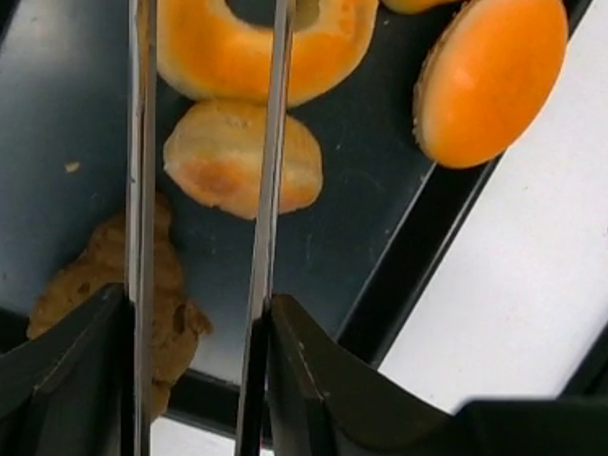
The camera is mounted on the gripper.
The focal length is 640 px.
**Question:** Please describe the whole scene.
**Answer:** Several bread-like items, including a ring-shaped one, an oval roll, a bun and a brown croissant-shaped piece, lie on a dark tray. The tray rests on a white surface. Two long metal strips and dark gripper parts are in front of the camera, partly blocking the view.

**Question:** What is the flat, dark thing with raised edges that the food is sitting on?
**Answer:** A dark tray.

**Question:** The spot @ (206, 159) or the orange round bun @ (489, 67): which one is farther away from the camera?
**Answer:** The orange round bun

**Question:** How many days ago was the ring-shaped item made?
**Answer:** The photo doesn't show that, so I can't tell.

